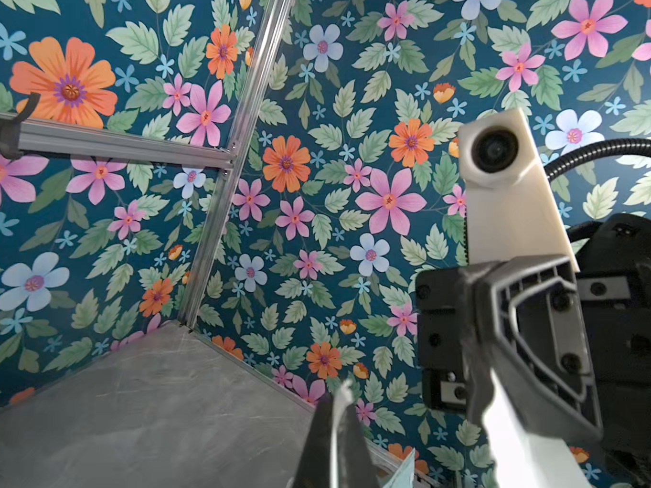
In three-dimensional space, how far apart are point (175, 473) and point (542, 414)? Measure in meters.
Approximately 0.582 meters.

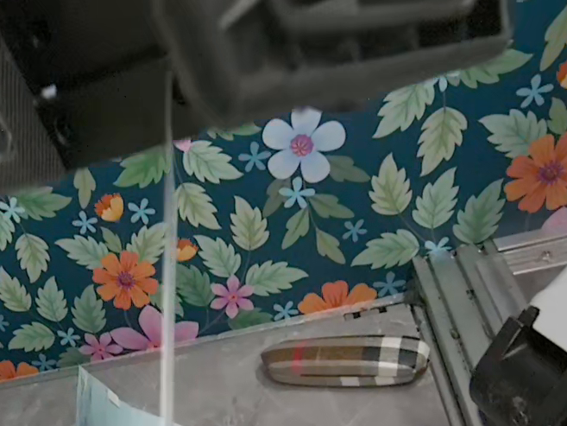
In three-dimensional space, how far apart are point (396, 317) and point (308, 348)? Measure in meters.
Approximately 0.128 meters.

